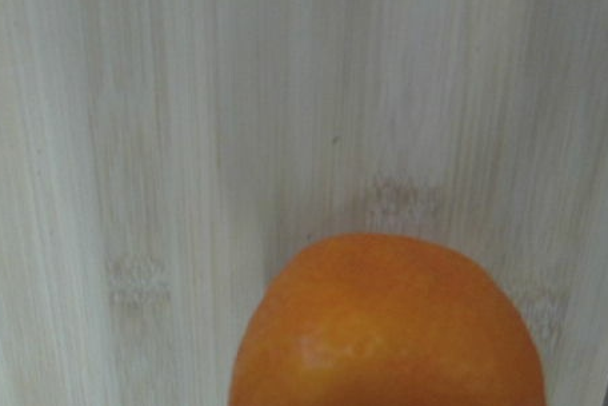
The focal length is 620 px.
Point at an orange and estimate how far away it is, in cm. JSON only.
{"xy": [388, 385], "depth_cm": 11.6}
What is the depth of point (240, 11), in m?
0.15
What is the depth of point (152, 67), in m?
0.16
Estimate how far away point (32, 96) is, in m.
0.16
